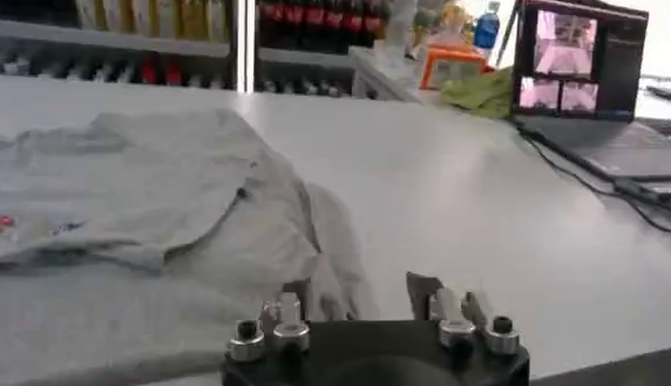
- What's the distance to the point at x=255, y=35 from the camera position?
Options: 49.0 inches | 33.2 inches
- 49.0 inches
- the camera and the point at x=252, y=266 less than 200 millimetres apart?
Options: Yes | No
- No
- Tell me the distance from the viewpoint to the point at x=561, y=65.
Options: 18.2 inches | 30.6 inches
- 30.6 inches
